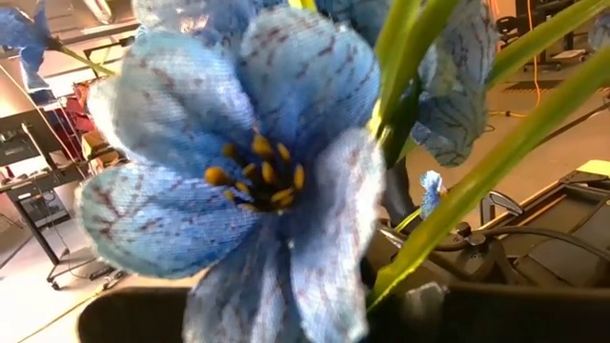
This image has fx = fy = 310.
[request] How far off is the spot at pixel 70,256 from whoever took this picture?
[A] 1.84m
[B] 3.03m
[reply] B
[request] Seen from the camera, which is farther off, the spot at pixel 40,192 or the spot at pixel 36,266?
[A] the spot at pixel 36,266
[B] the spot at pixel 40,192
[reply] A
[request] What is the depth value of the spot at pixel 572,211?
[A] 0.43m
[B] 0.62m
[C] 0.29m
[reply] B
